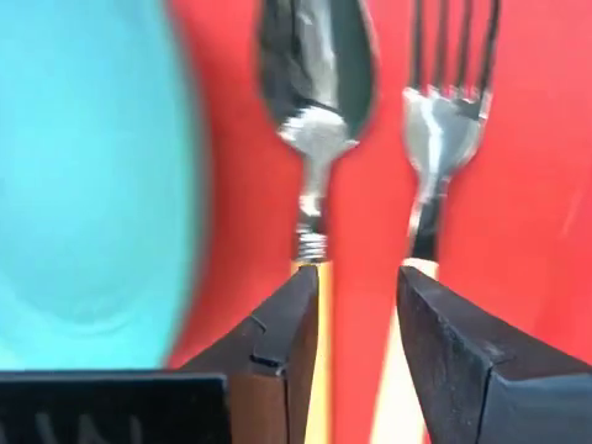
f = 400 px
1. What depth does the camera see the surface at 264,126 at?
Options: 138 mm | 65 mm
138 mm
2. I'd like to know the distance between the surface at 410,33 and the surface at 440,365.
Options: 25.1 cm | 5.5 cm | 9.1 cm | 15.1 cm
9.1 cm
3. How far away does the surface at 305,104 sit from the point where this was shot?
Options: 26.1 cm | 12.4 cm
12.4 cm
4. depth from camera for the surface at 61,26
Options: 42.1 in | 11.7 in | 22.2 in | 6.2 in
6.2 in
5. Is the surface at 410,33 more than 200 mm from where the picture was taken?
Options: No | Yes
No
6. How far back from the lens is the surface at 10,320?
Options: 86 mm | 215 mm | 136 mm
215 mm
